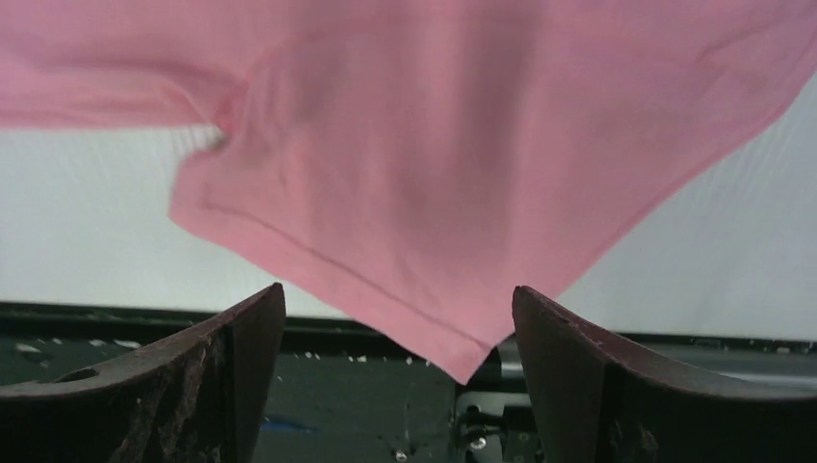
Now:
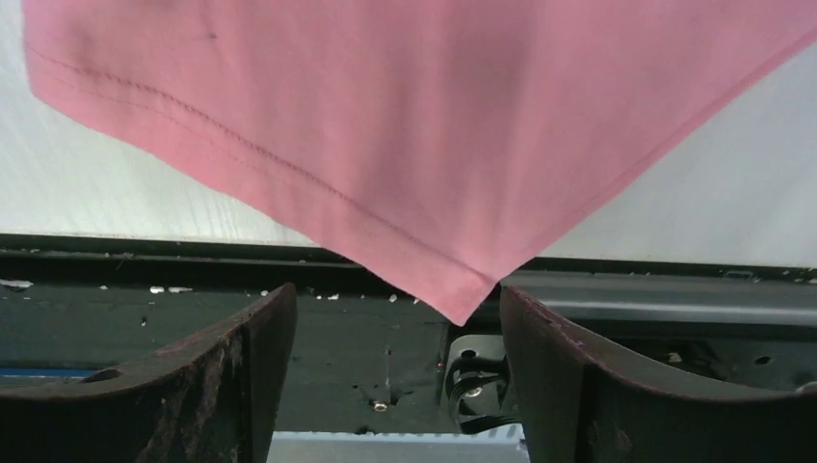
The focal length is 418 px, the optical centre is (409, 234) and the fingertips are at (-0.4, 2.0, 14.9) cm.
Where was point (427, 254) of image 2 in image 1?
[434, 325]
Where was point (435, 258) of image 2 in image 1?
[441, 328]
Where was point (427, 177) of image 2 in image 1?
[431, 267]
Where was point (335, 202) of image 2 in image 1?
[363, 286]
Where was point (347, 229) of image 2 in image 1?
[371, 305]
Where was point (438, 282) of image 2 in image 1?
[444, 347]
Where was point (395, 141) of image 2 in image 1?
[406, 244]
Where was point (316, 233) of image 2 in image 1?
[346, 307]
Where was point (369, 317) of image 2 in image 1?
[390, 376]
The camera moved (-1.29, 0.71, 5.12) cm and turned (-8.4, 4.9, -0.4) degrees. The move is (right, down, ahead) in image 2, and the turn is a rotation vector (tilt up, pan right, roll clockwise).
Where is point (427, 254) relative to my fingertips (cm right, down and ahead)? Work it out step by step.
Same point in image 1: (434, 325)
Lens distortion: small
Corrected for the turn = (434, 325) rotated by (8.4, -4.9, 0.4) degrees = (398, 262)
Parallax in x = 398 - 427 = -29 px
Pixels from centre = 398 - 409 = -11 px
Depth = (focal length · move right - pixels from centre · move ahead) / parallax = (418 · (-1.29) - (-11) · 5.12) / (-29) = (-539.22 - (-56.32)) / (-29) = -482.9 / (-29) = 16.7 cm
Right of the camera = (x - centre x) · depth / focal length = (427 - 409) · 16.7 / 418 = 0.7 cm
Down from the camera = (y - centre y) · depth / focal length = (254 - 234) · 16.7 / 418 = 0.8 cm
From the fingertips = (right, down, depth) - fingertips = (0.7, 0.8, 16.7) - (-0.4, 2.0, 14.9) = (1.1, -1.2, 1.8) cm
Between the fingers? no
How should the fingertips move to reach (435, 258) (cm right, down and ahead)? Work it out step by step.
Same point in image 1: (441, 328)
Lens distortion: small
Corrected for the turn = (441, 328) rotated by (8.4, -4.9, 0.4) degrees = (404, 265)
Parallax in x = 404 - 435 = -31 px
Pixels from centre = 404 - 409 = -5 px
Depth = (focal length · move right - pixels from centre · move ahead) / parallax = (418 · (-1.29) - (-5) · 5.12) / (-31) = (-539.22 - (-25.6)) / (-31) = -513.62 / (-31) = 16.6 cm
Right of the camera = (x - centre x) · depth / focal length = (435 - 409) · 16.6 / 418 = 1.0 cm
Down from the camera = (y - centre y) · depth / focal length = (258 - 234) · 16.6 / 418 = 1.0 cm
From the fingertips = (right, down, depth) - fingertips = (1.0, 1.0, 16.6) - (-0.4, 2.0, 14.9) = (1.4, -1.0, 1.7) cm
Between the fingers? no
